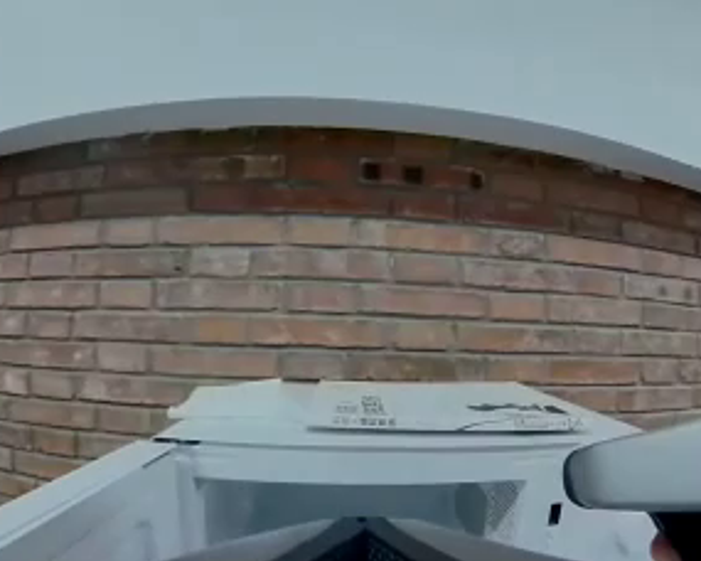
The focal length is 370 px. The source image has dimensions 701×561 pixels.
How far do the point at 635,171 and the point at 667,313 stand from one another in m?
0.315

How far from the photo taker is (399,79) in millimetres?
542

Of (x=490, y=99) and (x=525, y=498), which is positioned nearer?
(x=525, y=498)

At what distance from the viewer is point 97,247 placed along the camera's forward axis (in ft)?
2.106

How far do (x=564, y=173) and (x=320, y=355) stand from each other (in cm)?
59.6

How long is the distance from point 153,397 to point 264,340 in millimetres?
236

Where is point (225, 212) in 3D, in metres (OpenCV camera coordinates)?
(-0.224, -0.125, 0.655)

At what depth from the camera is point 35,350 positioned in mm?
614

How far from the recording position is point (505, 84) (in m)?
0.548

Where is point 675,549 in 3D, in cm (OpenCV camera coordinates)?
(12.9, 10.2, 9.3)

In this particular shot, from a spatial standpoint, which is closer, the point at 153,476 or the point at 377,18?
the point at 153,476

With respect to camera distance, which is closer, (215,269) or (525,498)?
(525,498)

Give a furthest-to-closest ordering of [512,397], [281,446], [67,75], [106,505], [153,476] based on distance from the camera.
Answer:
[67,75], [512,397], [281,446], [153,476], [106,505]

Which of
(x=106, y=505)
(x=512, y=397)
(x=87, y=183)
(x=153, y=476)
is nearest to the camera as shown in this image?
(x=106, y=505)

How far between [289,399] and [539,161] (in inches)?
25.68

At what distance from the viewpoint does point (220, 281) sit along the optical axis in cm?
64.0

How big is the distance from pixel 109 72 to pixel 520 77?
0.672 meters

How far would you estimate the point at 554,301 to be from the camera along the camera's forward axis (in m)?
0.654

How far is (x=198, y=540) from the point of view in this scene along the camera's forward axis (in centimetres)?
25.8

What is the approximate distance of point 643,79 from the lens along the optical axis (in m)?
0.565

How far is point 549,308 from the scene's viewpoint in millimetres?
652

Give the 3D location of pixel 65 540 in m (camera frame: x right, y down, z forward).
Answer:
(-0.147, 0.126, 0.133)

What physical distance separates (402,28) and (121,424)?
0.846m
